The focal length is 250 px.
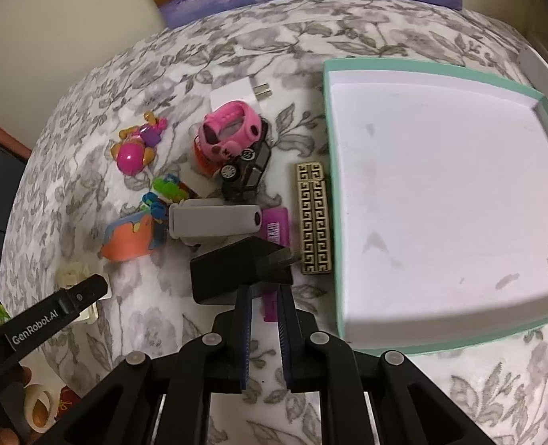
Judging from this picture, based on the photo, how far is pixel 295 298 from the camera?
0.531 feet

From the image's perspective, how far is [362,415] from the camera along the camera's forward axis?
4.3cm

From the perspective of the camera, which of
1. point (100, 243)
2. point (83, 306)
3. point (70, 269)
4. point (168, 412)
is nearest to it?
point (168, 412)

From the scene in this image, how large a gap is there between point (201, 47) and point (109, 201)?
267mm

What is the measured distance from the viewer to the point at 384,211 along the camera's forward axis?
16.2cm

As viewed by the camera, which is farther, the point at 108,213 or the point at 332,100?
the point at 108,213

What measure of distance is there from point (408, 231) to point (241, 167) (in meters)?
0.127

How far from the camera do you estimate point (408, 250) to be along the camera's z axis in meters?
0.150

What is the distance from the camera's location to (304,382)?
0.063 metres

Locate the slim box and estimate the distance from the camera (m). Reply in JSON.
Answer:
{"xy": [314, 218], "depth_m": 0.161}

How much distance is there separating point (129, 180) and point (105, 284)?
0.132 m

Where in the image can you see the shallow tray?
[332,194]

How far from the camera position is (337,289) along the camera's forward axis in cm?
13.3

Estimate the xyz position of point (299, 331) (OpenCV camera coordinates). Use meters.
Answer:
(0.010, 0.040, 0.084)

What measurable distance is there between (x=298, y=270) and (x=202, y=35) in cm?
40.7

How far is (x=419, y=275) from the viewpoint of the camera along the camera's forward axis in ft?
0.468

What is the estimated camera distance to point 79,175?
0.282 metres

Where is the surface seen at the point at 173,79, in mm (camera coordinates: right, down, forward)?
(-135, -199, 277)

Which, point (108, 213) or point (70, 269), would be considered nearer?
point (70, 269)
